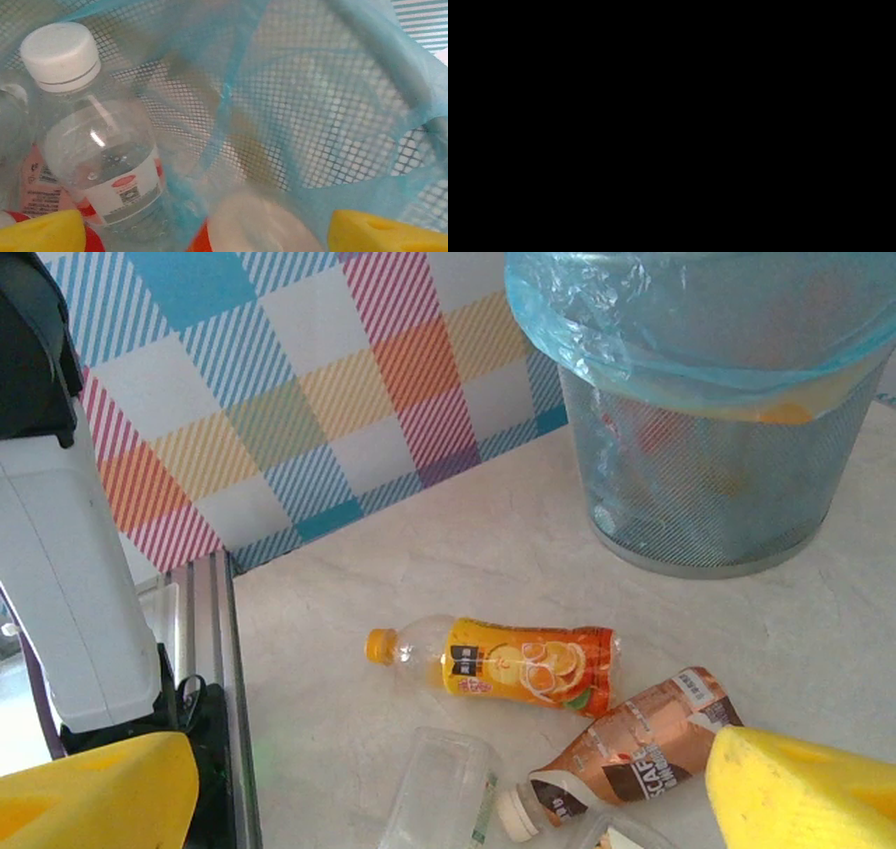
The lateral shift required before the jaws line up with the bin located at (336, 116) is 5.1 cm to the right.
The left-right offset of the white-capped bottle located at (91, 148) with respect to the end effector is 5.6 cm to the left.
Counting only the direction the gripper points, the white-capped bottle located at (91, 148) is ahead of the jaw tips by 6.4 cm.
Going by the hand-eye camera, the hand must shift toward the bin located at (336, 116) up.
